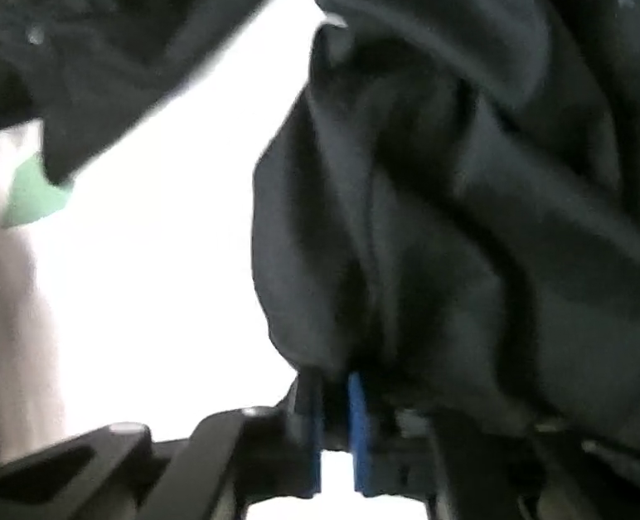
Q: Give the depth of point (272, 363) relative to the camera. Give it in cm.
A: 19.7 centimetres
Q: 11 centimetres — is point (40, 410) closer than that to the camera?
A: No
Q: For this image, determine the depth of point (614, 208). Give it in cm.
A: 14.5 centimetres
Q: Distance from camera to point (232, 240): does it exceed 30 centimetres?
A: No
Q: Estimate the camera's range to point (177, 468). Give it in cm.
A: 7.7 centimetres
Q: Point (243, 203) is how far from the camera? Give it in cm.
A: 21.6 centimetres
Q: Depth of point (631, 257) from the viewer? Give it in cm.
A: 14.5 centimetres
